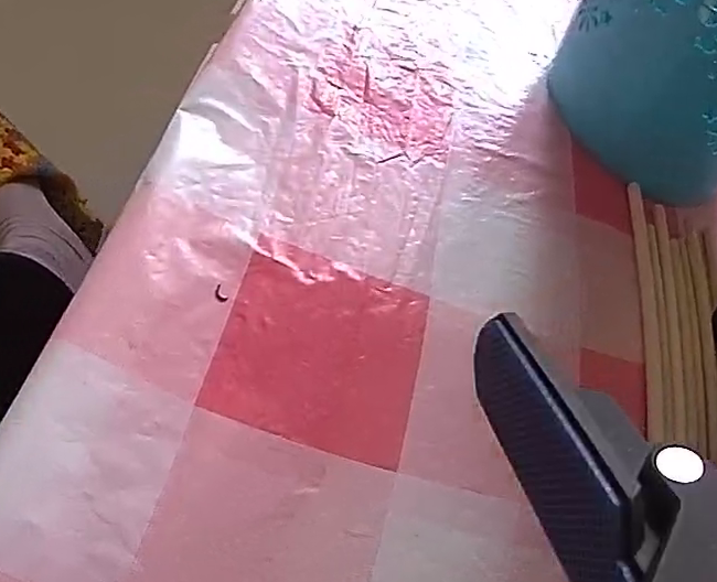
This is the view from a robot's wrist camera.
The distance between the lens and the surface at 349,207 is 8 inches.
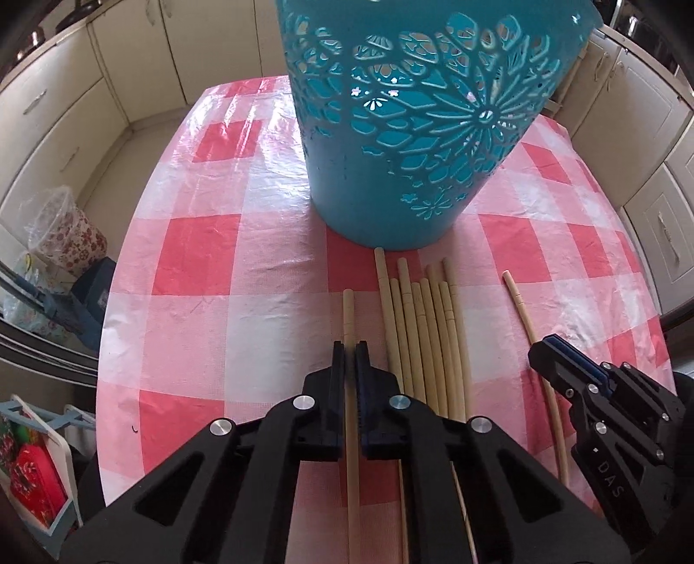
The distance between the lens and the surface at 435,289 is 6 inches.
